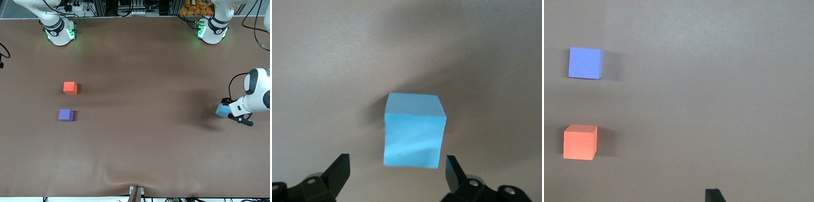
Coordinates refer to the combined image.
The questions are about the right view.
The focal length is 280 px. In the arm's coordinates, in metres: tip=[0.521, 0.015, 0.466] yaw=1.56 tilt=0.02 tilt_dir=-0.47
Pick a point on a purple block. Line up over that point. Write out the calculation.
Purple block: pixel (585, 61)
Where the gripper would land: (636, 92)
Error right in the image ≈ -0.102 m
Error up in the image ≈ 0.071 m
Image right, in the arm's axes = (cos(yaw), sin(yaw)) = (cos(1.56), sin(1.56)) = (0.011, 1.000)
Image up, in the arm's axes = (-sin(yaw), cos(yaw)) = (-1.000, 0.011)
Move = error right * image right + error up * image up = -0.102 * (0.011, 1.000) + 0.071 * (-1.000, 0.011) = (-0.072, -0.101) m
Target = tip + move = (0.521, 0.015) + (-0.072, -0.101) = (0.449, -0.086) m
Distance to move = sqrt((-0.072)^2 + (-0.101)^2) = 0.124 m
Lined up before the move (within 0.02 m)? 0.124 >= 0.02, so no
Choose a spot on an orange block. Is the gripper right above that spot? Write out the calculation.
Orange block: pixel (580, 141)
Where the gripper would land: (636, 92)
Error right in the image ≈ -0.120 m
Error up in the image ≈ -0.096 m
Image right, in the arm's axes = (cos(yaw), sin(yaw)) = (cos(1.56), sin(1.56)) = (0.011, 1.000)
Image up, in the arm's axes = (-sin(yaw), cos(yaw)) = (-1.000, 0.011)
Move = error right * image right + error up * image up = -0.120 * (0.011, 1.000) + (-0.096) * (-1.000, 0.011) = (0.095, -0.121) m
Target = tip + move = (0.521, 0.015) + (0.095, -0.121) = (0.616, -0.106) m
Distance to move = sqrt(0.095^2 + (-0.121)^2) = 0.154 m
Lined up (within 0.02 m)? 0.154 >= 0.02, so no
